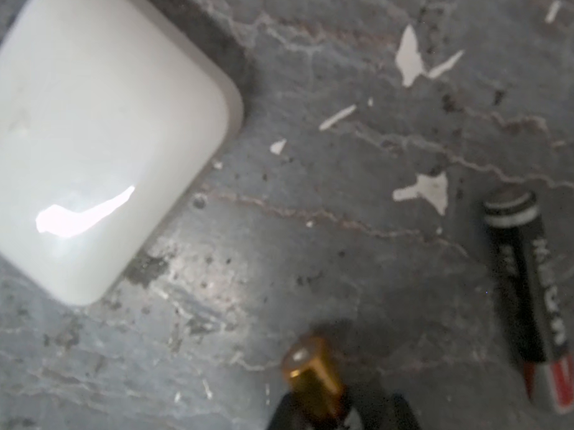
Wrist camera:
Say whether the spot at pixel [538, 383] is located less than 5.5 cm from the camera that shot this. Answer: No
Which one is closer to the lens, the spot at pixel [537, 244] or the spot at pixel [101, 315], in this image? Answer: The spot at pixel [537, 244]
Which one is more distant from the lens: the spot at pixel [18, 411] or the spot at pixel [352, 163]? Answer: The spot at pixel [18, 411]
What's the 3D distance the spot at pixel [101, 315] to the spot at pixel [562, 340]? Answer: About 9.8 cm
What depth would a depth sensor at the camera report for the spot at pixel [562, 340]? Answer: About 7.6 cm
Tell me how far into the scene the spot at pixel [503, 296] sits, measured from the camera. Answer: About 8.5 cm
